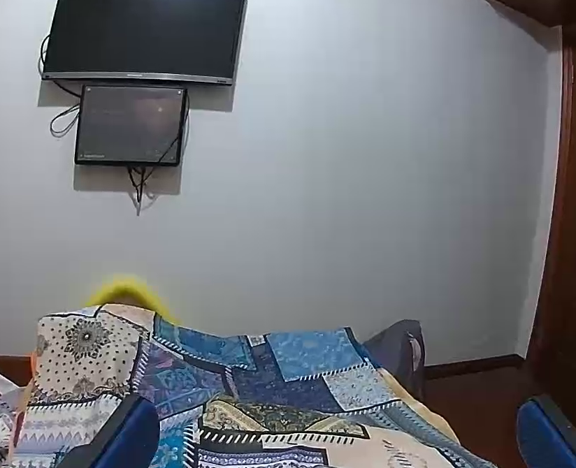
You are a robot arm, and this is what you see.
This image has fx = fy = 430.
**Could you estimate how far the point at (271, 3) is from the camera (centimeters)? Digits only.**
158.1

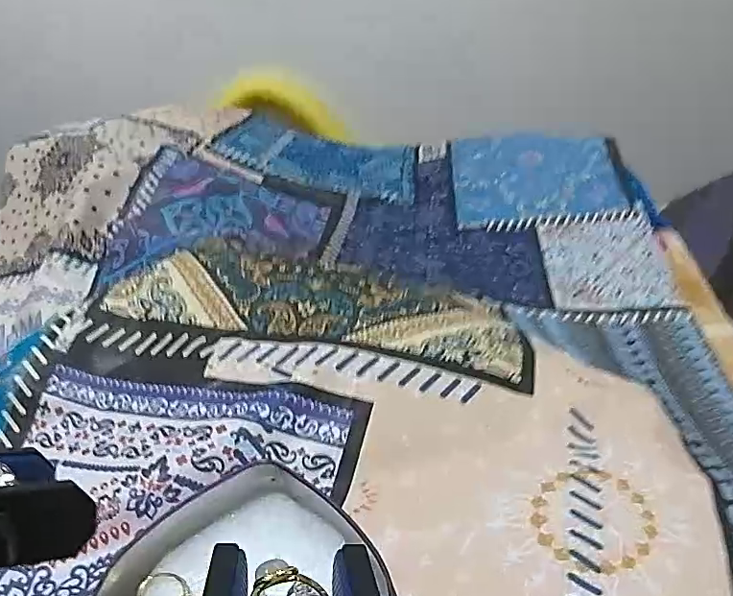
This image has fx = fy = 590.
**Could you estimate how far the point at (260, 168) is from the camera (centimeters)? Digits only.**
69.1

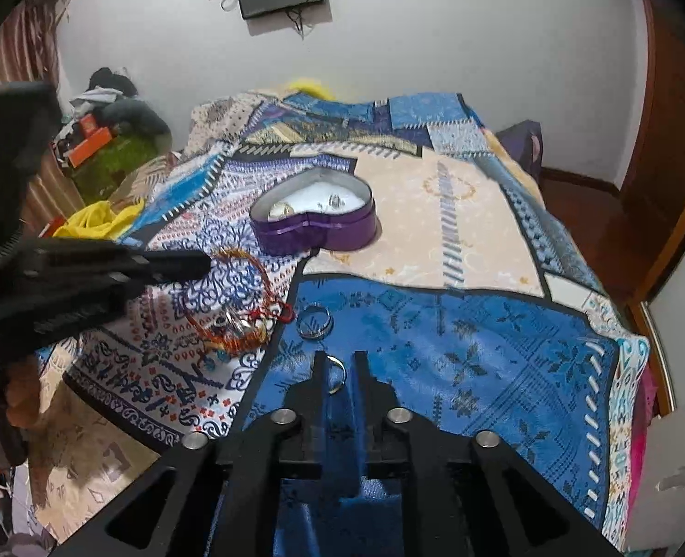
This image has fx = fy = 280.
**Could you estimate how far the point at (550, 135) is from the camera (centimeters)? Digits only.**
116.5

